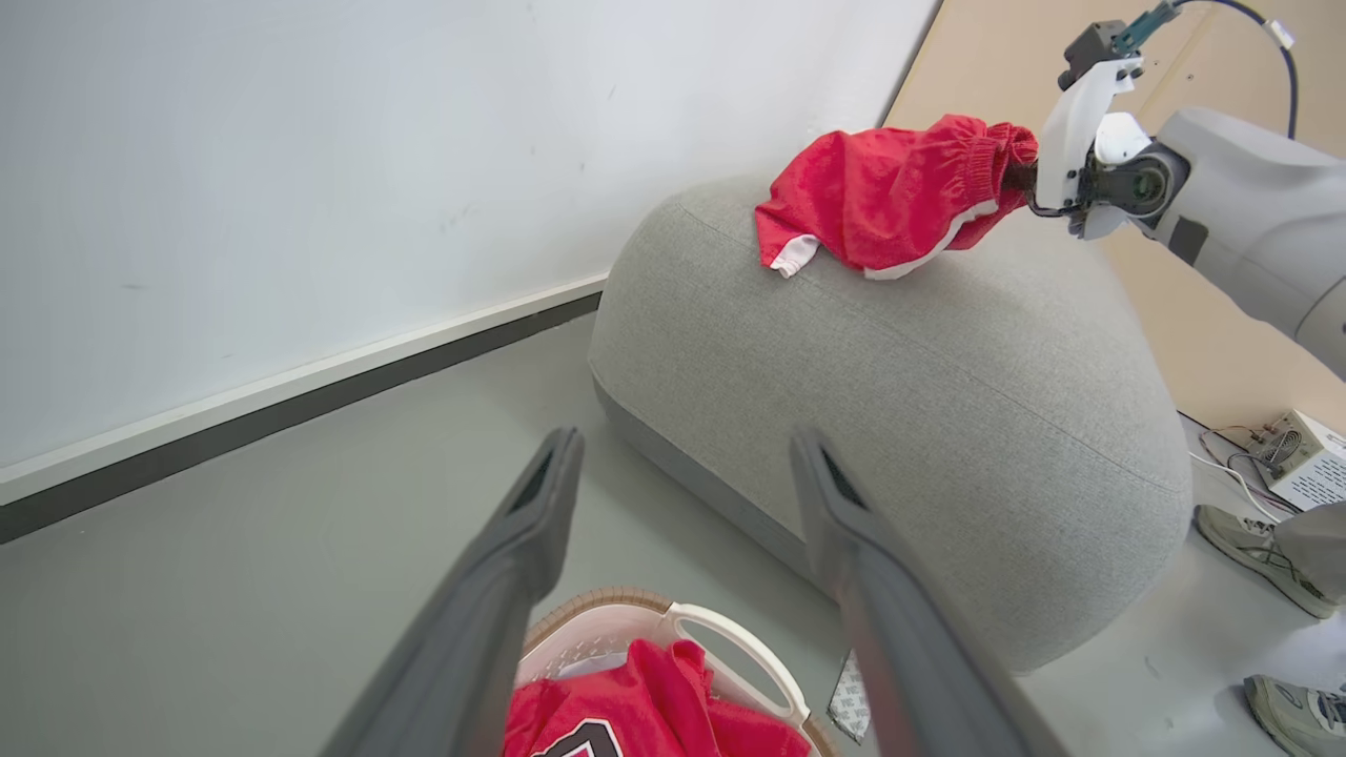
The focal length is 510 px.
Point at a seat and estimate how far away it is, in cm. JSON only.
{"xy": [894, 421], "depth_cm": 41.8}
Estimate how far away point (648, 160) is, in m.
0.795
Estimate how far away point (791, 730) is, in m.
0.338
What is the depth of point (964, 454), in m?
0.400
